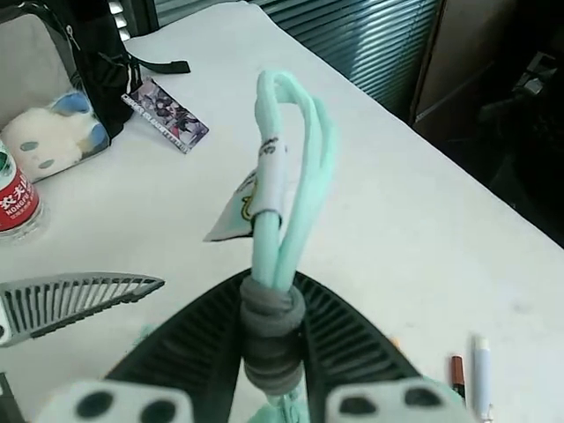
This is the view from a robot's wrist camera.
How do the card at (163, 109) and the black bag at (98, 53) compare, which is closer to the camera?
The black bag sits closer.
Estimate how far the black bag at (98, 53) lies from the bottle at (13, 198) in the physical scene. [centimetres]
Around 16.5 cm, point to point.
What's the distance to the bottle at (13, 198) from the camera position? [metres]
Its depth is about 0.357 m.
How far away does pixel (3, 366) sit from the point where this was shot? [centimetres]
Approximately 34.4 cm.
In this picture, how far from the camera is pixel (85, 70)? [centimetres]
About 39.5 cm.
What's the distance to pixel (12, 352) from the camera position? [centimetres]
Roughly 35.1 cm from the viewpoint.
